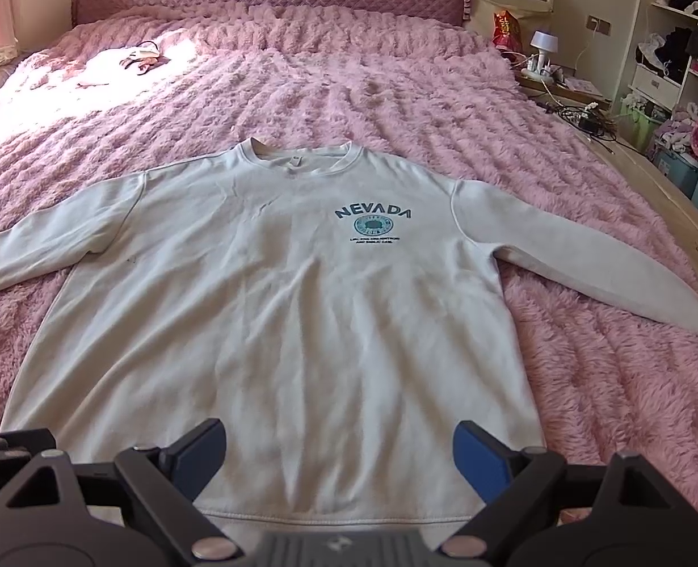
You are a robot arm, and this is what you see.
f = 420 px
How far does the camera sit from the spot at pixel x=474, y=154?
Answer: 730 millimeters
Is the spot at pixel x=502, y=224 further back in the scene than the spot at pixel x=422, y=465? Reply YES or NO.
Answer: YES
Estimate how far from the lens the spot at pixel x=48, y=213 is.
Answer: 521 millimeters
